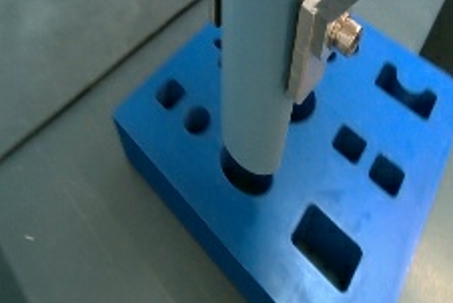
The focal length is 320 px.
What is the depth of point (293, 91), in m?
0.137
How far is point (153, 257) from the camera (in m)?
0.253
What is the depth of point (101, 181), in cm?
28.5
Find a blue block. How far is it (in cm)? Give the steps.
Pixel: (323, 257)
Opposite edges: (214, 257), (437, 68)
Size in pixels = √((437 - 214)² + (257 - 68)²) = 292 px
Physical size ≈ 24.5 cm
Depth = focal length × physical size / size in pixels = 320 × 24.5 / 292 = 26.8 cm
